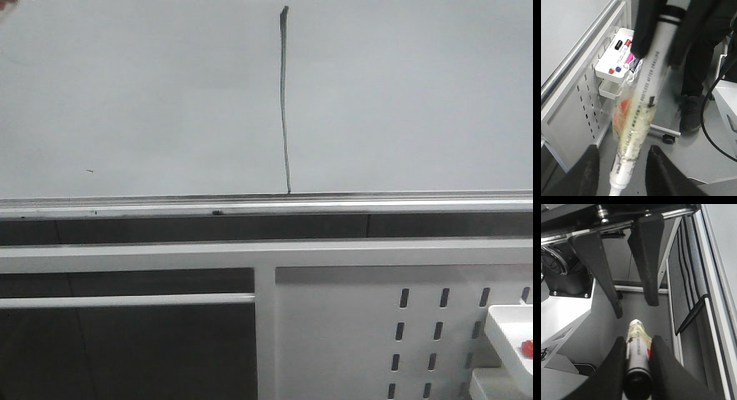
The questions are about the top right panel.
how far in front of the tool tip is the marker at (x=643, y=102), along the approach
The along-axis distance from the fingertips to the marker at (x=643, y=102) works out to 21 millimeters.
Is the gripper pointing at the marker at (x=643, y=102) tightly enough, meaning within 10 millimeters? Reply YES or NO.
NO
